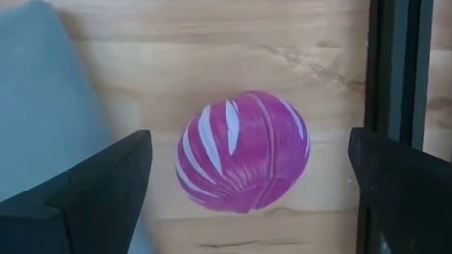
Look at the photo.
Query: Before I do anything, I need to know how wide the magenta white-striped ball is.
A. 109 millimetres
B. 52 millimetres
C. 482 millimetres
D. 230 millimetres
Result: B.
